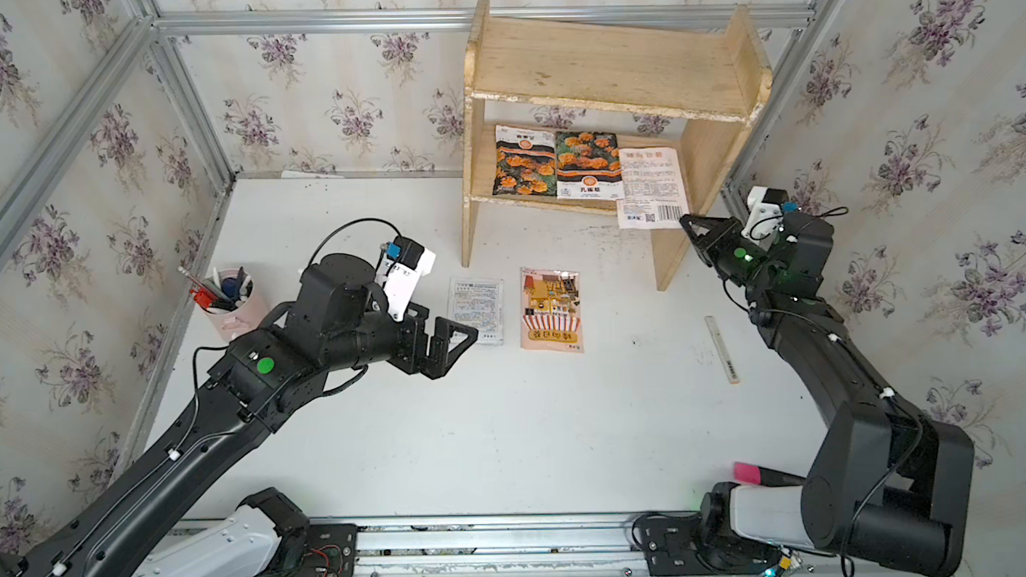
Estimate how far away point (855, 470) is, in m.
0.430
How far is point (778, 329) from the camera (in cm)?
62.3
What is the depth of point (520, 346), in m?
0.956
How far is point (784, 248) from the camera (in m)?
0.669
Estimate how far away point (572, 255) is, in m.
1.097
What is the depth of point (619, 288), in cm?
104.7
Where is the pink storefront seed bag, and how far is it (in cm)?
(550, 301), 101.1 cm
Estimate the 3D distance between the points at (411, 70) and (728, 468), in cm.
89.9
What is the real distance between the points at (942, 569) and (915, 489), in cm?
6.1
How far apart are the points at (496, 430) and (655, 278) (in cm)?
44.3
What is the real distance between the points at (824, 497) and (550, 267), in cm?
64.4
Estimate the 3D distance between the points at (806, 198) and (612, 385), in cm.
54.4
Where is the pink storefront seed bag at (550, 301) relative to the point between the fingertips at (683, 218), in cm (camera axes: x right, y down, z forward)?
-18.8, 15.6, 15.7
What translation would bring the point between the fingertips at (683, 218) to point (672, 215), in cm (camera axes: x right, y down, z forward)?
-1.2, -0.5, 1.1
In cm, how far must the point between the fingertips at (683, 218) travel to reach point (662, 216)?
3.2
